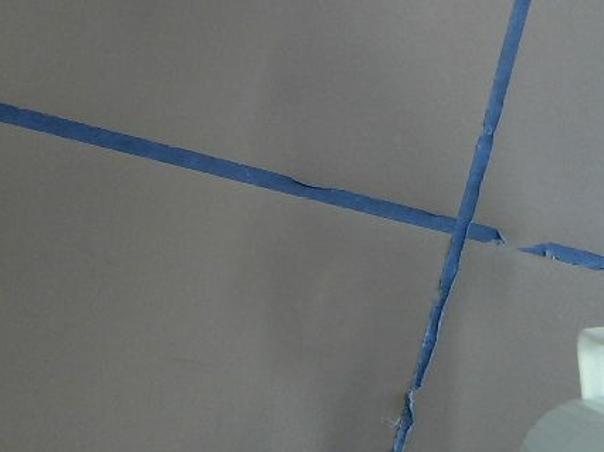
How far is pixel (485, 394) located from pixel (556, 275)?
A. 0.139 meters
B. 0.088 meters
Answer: B.
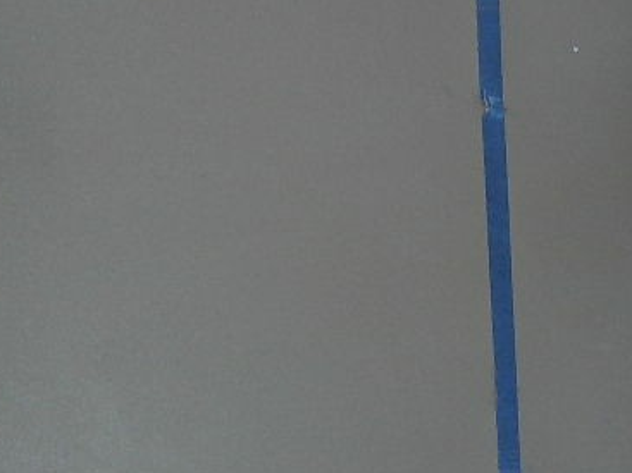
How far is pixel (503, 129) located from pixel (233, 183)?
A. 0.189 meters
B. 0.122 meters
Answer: B.
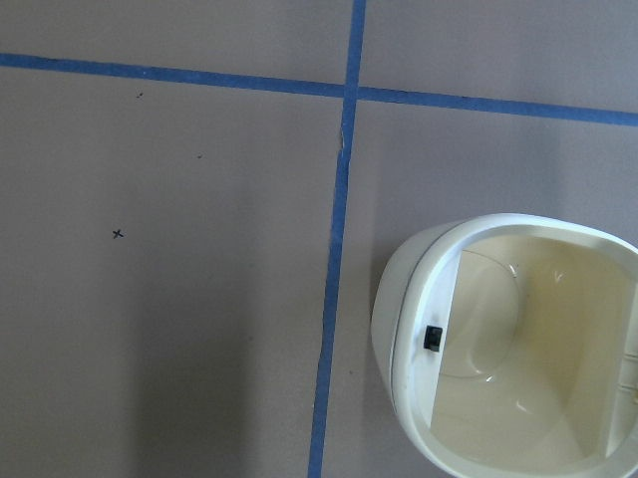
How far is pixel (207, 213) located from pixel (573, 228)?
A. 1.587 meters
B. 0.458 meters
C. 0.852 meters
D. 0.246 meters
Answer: D.
